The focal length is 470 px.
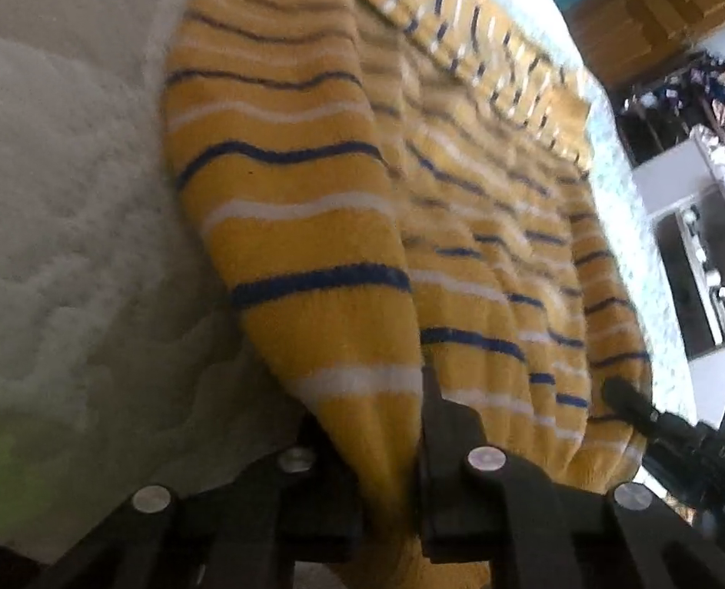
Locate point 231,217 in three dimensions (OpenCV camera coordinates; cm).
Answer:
(-3.5, -2.0, 12.2)

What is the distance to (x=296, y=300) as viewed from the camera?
107 mm

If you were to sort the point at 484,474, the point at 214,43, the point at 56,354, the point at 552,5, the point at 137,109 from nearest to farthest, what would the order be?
the point at 484,474, the point at 56,354, the point at 137,109, the point at 214,43, the point at 552,5

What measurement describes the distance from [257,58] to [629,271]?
17.78 inches

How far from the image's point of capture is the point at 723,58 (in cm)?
168.7

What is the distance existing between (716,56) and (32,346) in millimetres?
2799

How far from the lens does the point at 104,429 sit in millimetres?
108

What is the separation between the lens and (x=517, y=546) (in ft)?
0.20

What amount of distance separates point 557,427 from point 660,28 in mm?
3050

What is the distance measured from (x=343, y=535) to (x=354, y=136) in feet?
0.36

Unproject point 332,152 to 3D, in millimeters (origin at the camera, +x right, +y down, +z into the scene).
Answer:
(-9, -41, 133)

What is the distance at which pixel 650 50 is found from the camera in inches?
85.32

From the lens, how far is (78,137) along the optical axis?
0.12m

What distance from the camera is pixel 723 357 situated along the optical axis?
1321mm

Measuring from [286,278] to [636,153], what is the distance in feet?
8.26

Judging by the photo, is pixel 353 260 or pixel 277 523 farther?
pixel 353 260

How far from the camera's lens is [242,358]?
0.14 metres

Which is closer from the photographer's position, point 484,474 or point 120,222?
point 484,474

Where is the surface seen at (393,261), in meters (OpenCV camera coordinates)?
(0.007, -0.008, 0.114)

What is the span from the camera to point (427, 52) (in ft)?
0.92

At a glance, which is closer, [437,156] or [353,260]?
[353,260]

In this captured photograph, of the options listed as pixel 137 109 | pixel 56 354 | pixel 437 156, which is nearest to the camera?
pixel 56 354

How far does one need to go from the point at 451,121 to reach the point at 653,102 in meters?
2.44
